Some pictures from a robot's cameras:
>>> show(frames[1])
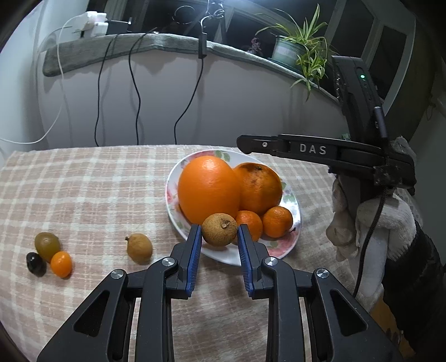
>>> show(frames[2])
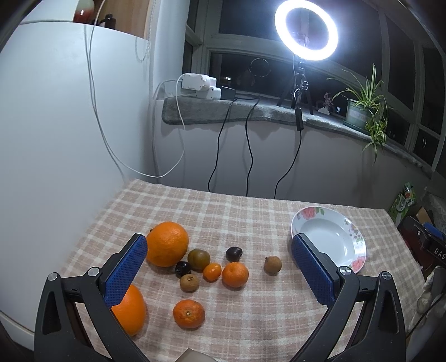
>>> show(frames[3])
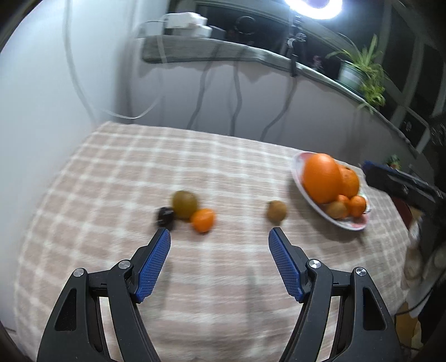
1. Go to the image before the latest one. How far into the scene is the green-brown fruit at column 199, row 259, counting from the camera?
Its depth is about 0.232 metres.
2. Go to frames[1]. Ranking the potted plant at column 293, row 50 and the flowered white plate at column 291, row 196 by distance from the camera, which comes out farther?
The farther one is the potted plant.
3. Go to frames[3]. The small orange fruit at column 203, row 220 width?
roughly 0.030 metres
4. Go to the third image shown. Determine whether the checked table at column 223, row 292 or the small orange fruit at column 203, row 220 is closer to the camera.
The checked table, by the look of it.
